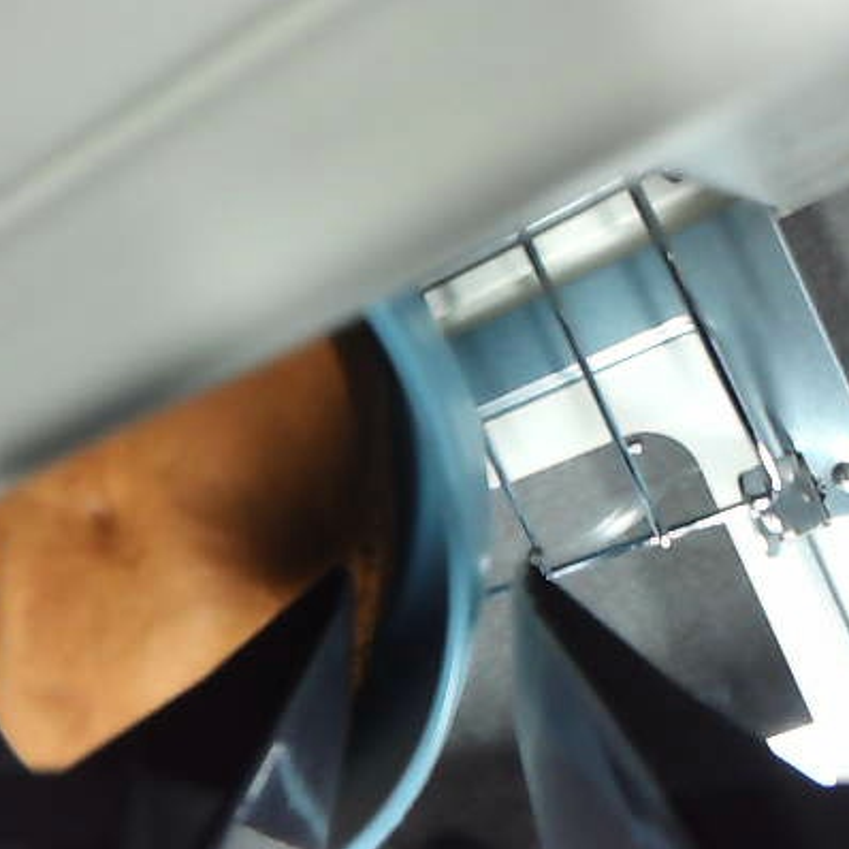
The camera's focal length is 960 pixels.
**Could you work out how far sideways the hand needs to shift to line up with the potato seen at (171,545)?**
Left 3.6 centimetres.

